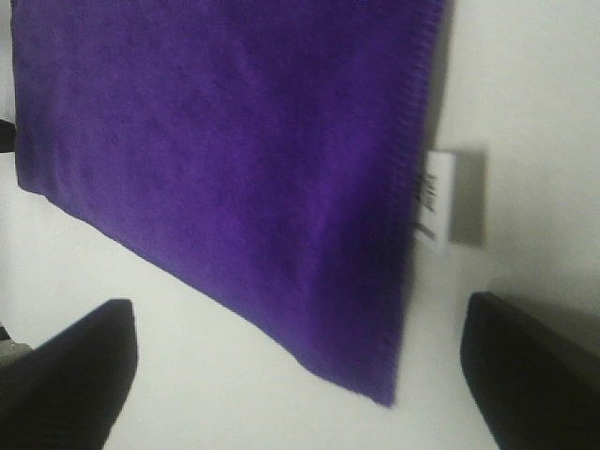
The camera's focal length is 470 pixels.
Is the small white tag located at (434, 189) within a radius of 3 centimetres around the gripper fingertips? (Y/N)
N.
